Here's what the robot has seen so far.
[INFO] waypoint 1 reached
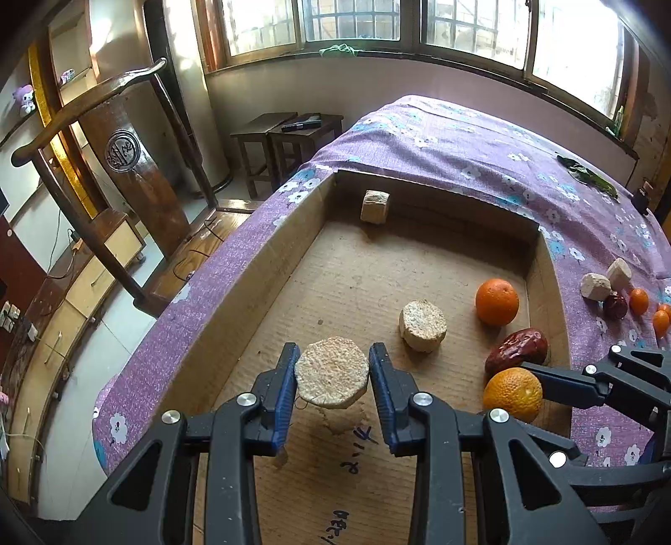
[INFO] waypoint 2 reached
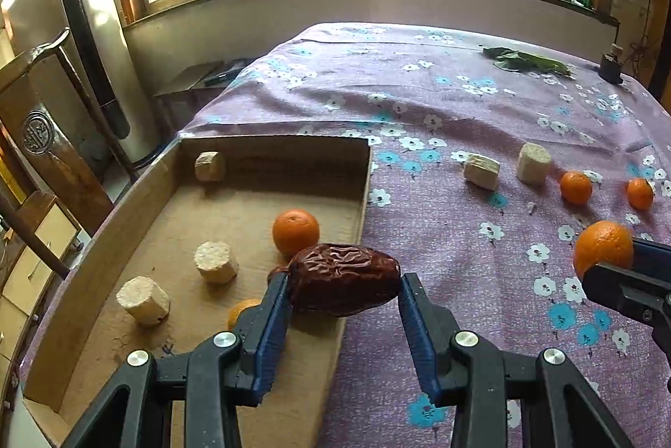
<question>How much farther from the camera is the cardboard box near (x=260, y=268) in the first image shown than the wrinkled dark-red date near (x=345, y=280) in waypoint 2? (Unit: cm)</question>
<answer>6.0</answer>
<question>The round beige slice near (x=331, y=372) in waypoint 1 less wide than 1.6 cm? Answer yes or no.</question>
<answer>No.</answer>
